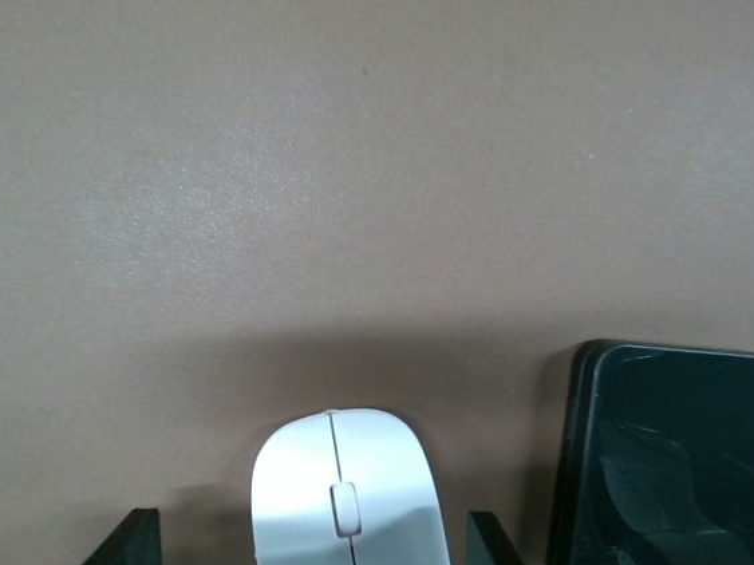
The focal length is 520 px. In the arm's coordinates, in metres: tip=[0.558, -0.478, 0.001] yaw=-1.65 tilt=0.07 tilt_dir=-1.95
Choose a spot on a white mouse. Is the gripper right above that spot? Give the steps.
White mouse: at (350, 537)
Spot straight below the gripper: (314, 523)
Offset right in the image ≈ 0.010 m
Offset up in the image ≈ 0.000 m
Image right, in the arm's axes = (cos(yaw), sin(yaw)) = (cos(-1.65), sin(-1.65)) = (-0.079, -0.997)
Image up, in the arm's axes = (-sin(yaw), cos(yaw)) = (0.997, -0.079)
Move = offset right × image right + offset up × image up = 0.010 × (-0.079, -0.997) + 0.000 × (0.997, -0.079) = (-0.001, -0.010) m
New position = tip + move = (0.558, -0.478) + (-0.001, -0.010) = (0.557, -0.488) m
Length of the move = √((-0.001)² + (-0.010)²) = 0.010 m
Lined up (within 0.02 m)? 0.010 < 0.02, so yes
